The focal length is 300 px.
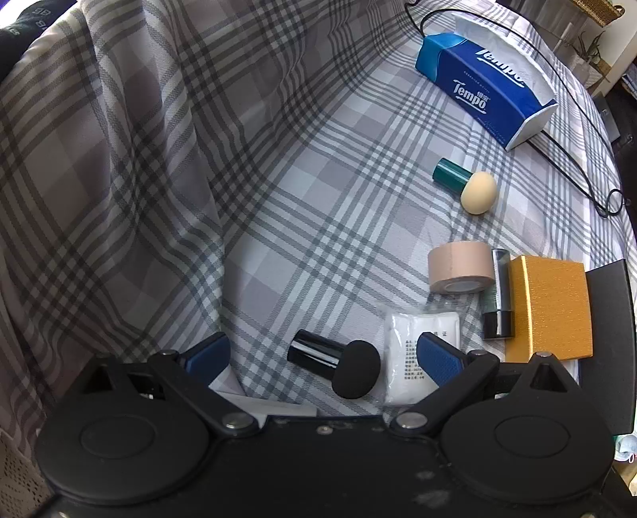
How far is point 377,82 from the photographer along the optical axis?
29.9 centimetres

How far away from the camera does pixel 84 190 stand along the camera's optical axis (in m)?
0.12

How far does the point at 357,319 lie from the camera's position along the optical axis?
20.7 cm

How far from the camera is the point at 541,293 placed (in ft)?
0.61

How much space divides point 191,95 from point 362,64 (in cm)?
23.0

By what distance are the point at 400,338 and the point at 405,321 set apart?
1.2 centimetres

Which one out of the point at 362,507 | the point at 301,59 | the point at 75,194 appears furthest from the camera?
the point at 301,59

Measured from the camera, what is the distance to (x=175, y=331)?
7.42 inches

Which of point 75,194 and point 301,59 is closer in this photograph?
point 75,194

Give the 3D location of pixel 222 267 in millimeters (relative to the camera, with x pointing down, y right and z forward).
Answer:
(4, -68, 189)

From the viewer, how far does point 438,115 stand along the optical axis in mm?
286

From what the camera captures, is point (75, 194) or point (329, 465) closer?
point (329, 465)

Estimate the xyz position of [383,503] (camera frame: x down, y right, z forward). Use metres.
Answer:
(0.041, 0.010, 0.037)

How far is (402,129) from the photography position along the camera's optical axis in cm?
27.2

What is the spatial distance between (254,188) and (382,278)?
0.404ft

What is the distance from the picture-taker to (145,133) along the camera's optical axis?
0.14 metres

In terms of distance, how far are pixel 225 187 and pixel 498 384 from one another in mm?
209

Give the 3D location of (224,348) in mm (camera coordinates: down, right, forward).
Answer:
(40, -47, 129)

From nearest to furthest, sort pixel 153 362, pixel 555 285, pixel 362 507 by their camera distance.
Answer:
pixel 362 507, pixel 153 362, pixel 555 285

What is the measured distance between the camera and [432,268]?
0.20m

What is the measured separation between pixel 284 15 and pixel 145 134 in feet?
0.47

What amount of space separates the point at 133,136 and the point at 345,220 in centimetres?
16.4
